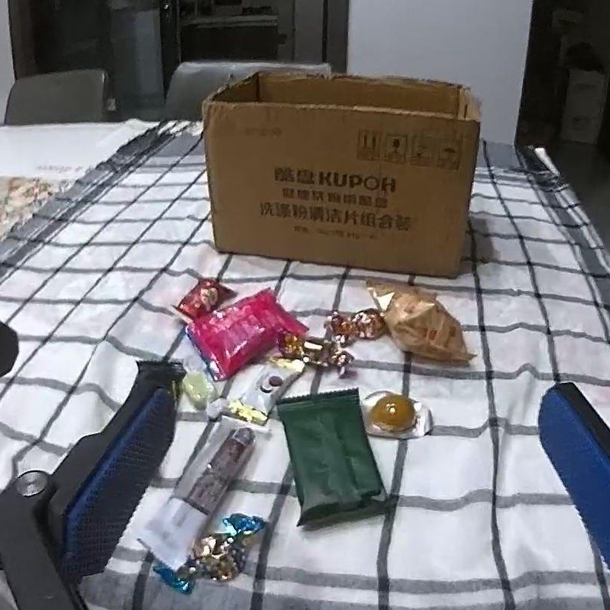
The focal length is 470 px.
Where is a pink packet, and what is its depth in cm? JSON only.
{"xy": [229, 337], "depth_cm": 31.9}
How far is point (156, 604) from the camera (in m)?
0.164
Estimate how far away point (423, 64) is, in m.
1.444
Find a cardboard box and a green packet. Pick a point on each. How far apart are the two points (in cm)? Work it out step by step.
Cardboard box: pixel (343, 169), depth ≈ 37.6 cm
Green packet: pixel (339, 484), depth ≈ 22.9 cm
Offset across the image ≈ 19.1 cm
Depth offset = 37.6 - 22.9 = 14.7 cm
Total distance = sqrt(offset across the image^2 + depth offset^2) = sqrt(19.1^2 + 14.7^2) = 24.1 cm
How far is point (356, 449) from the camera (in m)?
0.251
